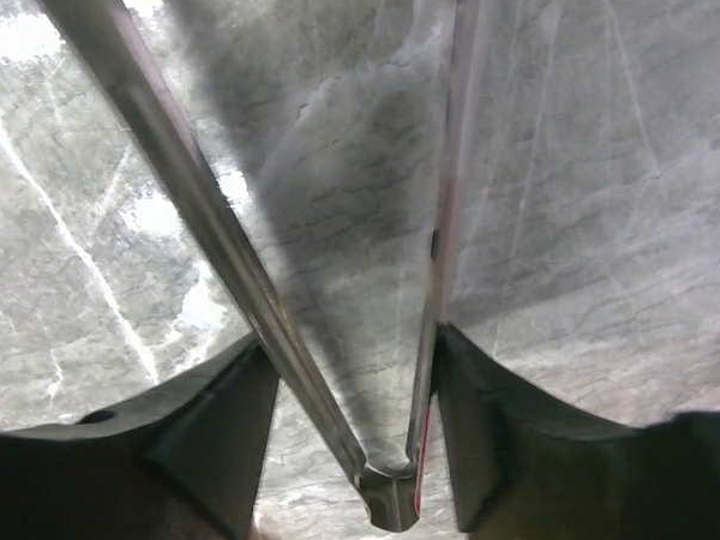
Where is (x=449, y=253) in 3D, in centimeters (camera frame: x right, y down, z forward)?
(2.5, -0.4, 13.0)

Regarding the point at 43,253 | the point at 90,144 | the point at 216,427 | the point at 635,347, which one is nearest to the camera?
the point at 216,427

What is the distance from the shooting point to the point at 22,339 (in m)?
0.155

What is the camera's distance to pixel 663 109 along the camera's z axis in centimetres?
10.3

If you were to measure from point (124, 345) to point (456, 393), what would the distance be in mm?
111

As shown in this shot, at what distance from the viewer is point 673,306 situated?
14.1 cm

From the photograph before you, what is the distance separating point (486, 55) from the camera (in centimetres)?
9.7

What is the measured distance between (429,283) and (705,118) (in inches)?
3.04

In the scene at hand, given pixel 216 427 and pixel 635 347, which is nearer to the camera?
pixel 216 427

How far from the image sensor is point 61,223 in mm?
125

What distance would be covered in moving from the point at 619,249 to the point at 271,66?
0.333 ft

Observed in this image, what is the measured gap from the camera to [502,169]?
11.3 cm

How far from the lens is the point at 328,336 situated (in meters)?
0.152

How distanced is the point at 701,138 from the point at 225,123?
0.110 meters

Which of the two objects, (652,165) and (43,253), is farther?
(43,253)

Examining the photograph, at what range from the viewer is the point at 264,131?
10.8 cm

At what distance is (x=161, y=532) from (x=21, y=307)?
10.8 cm

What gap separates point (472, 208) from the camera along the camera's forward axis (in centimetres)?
12.0

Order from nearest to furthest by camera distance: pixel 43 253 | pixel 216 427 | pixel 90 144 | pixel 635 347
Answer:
pixel 216 427
pixel 90 144
pixel 43 253
pixel 635 347

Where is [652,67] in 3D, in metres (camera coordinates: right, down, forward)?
(0.062, -0.043, 0.097)

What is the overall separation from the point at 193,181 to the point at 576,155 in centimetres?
9.2

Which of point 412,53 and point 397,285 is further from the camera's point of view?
point 397,285

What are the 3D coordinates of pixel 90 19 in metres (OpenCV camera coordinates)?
(-0.053, -0.049, 0.093)
